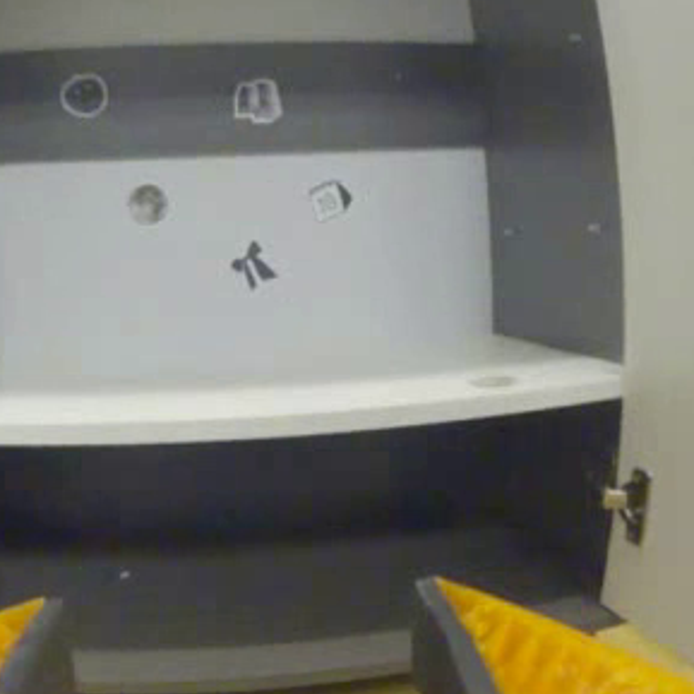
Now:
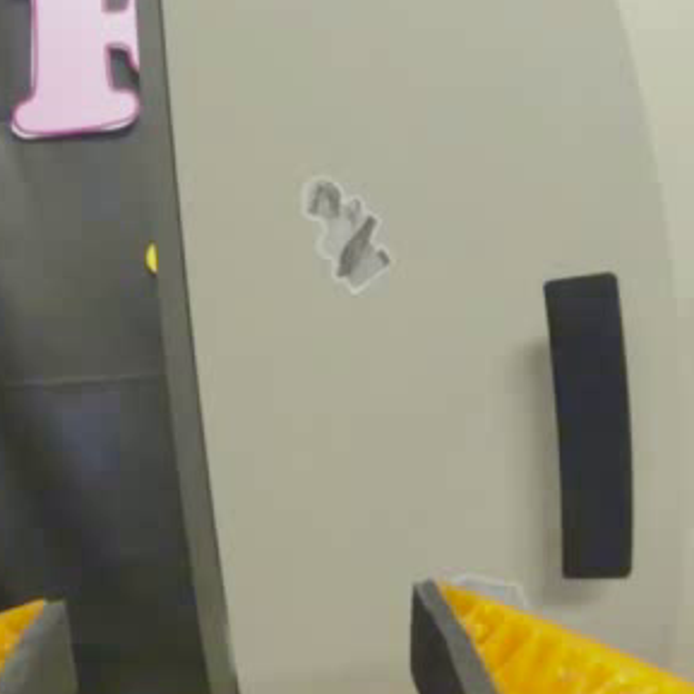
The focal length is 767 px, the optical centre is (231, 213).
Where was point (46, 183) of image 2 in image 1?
out of view
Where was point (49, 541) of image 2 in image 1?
out of view
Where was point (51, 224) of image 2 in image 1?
out of view
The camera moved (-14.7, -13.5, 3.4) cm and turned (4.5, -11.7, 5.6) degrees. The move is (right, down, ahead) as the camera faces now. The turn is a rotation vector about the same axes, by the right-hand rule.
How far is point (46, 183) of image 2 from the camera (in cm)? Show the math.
Same point in image 1: out of view, so can't triangulate
Estimated depth ≈ 109.4 cm
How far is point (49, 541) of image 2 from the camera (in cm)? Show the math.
Same point in image 1: out of view, so can't triangulate
Estimated depth ≈ 92.7 cm
